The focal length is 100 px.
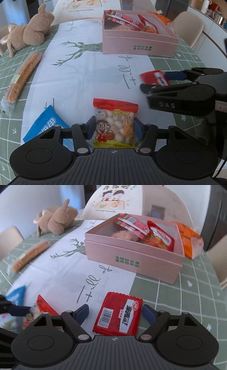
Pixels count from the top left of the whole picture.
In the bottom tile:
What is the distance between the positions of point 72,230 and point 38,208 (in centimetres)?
200.2

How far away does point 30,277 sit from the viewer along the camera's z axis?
8.26 inches

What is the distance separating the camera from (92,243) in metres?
0.203

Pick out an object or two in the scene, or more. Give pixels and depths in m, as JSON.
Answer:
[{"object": "barcode", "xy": [105, 317], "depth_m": 0.126}, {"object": "orange bag", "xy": [187, 240], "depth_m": 0.245}]

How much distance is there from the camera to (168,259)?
0.521ft

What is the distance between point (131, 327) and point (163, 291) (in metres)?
0.102

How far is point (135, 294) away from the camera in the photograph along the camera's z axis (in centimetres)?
17.9

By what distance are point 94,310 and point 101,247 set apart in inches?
4.67

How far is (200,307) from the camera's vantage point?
0.151m

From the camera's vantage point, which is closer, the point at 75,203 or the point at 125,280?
the point at 125,280

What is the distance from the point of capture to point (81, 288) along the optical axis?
188 mm

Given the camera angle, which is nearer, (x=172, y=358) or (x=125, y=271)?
(x=172, y=358)

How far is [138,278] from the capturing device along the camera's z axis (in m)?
0.203

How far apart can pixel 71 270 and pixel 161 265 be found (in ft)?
0.603

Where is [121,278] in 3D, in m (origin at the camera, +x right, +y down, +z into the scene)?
(0.012, -0.005, 0.204)

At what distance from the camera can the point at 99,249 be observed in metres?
0.209

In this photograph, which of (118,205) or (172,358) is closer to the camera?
(172,358)

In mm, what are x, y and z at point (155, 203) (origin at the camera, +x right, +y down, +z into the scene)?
(193, -362, 378)
